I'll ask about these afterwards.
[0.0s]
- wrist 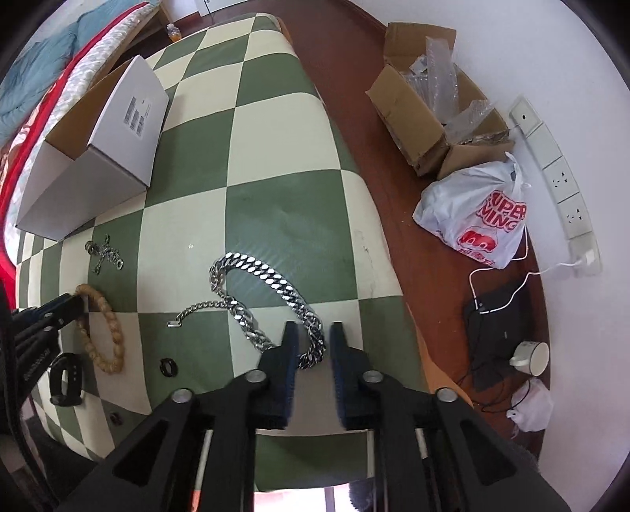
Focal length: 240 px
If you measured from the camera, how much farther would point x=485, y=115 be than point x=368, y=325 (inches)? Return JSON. {"result_in": 10.5}
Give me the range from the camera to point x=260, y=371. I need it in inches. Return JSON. {"result_in": 3.0}
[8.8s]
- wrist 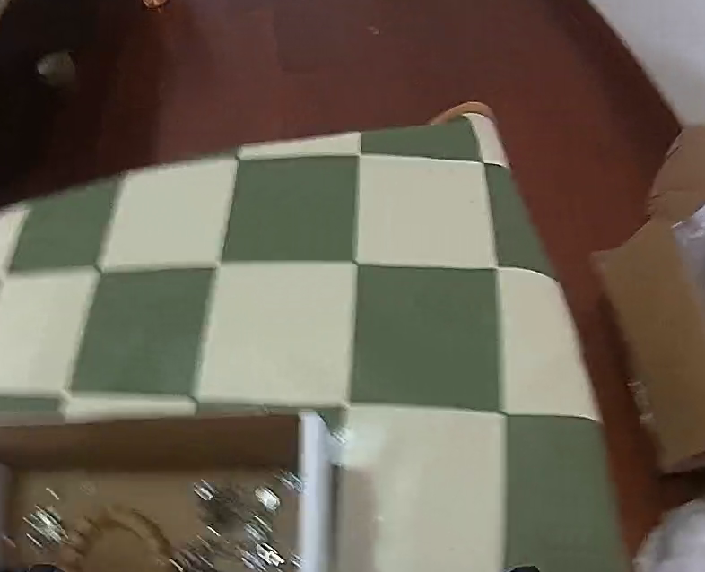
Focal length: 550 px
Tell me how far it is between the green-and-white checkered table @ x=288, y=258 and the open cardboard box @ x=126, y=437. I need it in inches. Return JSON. {"result_in": 5.4}
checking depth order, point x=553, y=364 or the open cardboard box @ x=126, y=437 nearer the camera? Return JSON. {"result": "open cardboard box @ x=126, y=437"}
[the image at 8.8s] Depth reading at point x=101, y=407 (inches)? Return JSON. {"result_in": 10.3}
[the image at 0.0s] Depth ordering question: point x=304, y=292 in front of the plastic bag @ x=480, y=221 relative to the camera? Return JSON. {"result": true}
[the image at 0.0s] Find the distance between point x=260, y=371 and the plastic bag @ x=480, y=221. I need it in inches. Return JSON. {"result_in": 20.6}
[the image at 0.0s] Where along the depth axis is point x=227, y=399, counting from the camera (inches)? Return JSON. {"result_in": 2.4}
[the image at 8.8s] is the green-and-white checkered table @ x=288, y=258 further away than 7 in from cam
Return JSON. {"result": true}
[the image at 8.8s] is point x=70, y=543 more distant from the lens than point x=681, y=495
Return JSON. {"result": false}
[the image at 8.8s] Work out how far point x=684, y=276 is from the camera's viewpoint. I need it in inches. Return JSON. {"result_in": 22.8}
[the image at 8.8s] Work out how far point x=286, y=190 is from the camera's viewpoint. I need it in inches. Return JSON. {"result_in": 13.0}
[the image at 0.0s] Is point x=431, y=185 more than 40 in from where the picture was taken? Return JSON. {"result": false}
